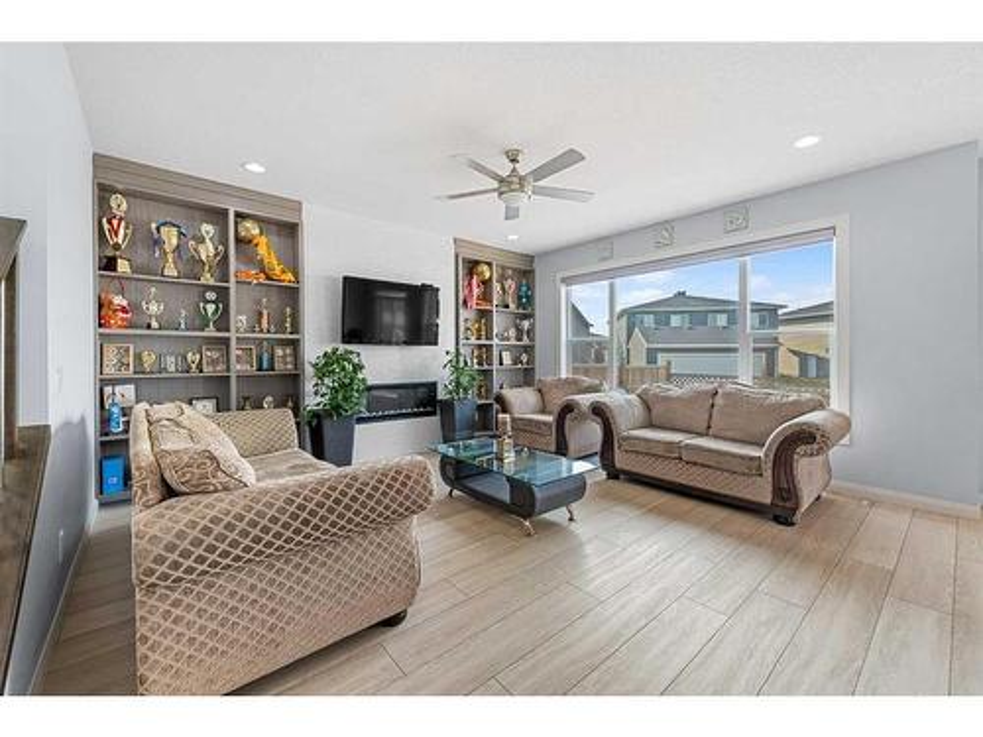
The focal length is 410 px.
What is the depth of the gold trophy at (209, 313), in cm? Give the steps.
Edge pixels: (211, 290), (211, 330)
Actual span ≈ 35.4 cm
Span in the image = 330 - 290 = 40 px
Depth = focal length · actual span / span in the image = 410 · 35.4 / 40 = 362.9 cm
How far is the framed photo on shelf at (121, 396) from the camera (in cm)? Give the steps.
Edge pixels: (101, 395), (136, 395)
Actual span ≈ 26.9 cm
Span in the image = 136 - 101 = 35 px
Depth = focal length · actual span / span in the image = 410 · 26.9 / 35 = 315.1 cm
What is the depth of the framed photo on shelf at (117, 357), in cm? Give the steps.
Edge pixels: (100, 359), (134, 359)
Actual span ≈ 25.9 cm
Span in the image = 134 - 100 = 34 px
Depth = focal length · actual span / span in the image = 410 · 25.9 / 34 = 312.3 cm
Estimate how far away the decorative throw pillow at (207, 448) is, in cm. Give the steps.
Edge pixels: (145, 410), (257, 482)
Actual span ≈ 42.9 cm
Span in the image = √((257 - 145)² + (482 - 410)²) = 133 px
Depth = focal length · actual span / span in the image = 410 · 42.9 / 133 = 132.2 cm
